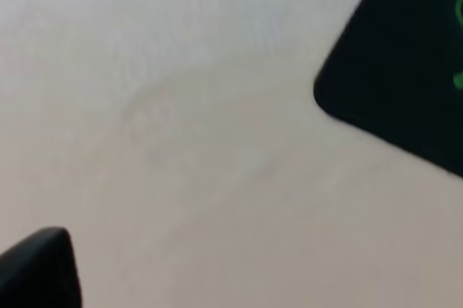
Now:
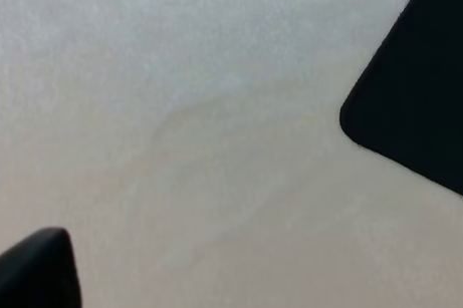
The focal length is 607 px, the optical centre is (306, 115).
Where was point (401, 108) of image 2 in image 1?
[376, 78]
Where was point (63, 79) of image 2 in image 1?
[23, 58]
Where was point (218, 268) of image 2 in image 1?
[196, 248]
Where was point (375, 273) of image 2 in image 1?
[354, 246]
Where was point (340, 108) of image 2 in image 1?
[314, 80]
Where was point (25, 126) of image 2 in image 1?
out of view
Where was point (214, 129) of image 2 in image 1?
[185, 106]
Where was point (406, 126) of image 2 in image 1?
[381, 96]
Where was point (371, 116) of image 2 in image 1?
[345, 87]
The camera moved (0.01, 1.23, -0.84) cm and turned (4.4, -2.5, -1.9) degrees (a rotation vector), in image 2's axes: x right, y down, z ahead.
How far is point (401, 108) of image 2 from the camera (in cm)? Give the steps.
Match in image 1: (376, 78)
Lens distortion: small
With the camera's turn undone = (376, 78) rotated by (-4.4, 2.5, 1.9) degrees = (403, 127)
Disparity in y = 127 − 108 = 19 px
Pixels from centre = 127 − 115 = 12 px
Depth = (focal length × move down − pixels from centre × move ahead) ÷ disparity = (607 × 1.23 − 12 × (-0.84)) ÷ 19 = (746.61 − (-10.08)) ÷ 19 = 756.69 ÷ 19 = 39.8 cm
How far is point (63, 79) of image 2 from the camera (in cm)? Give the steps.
Match in image 1: (23, 58)
Lens distortion: small
With the camera's turn undone = (23, 58) rotated by (-4.4, 2.5, 1.9) degrees = (57, 97)
Disparity in y = 97 − 79 = 18 px
Pixels from centre = 97 − 115 = -18 px
Depth = (focal length × move down − pixels from centre × move ahead) ÷ disparity = (607 × 1.23 − (-18) × (-0.84)) ÷ 18 = (746.61 − 15.12) ÷ 18 = 731.49 ÷ 18 = 40.6 cm
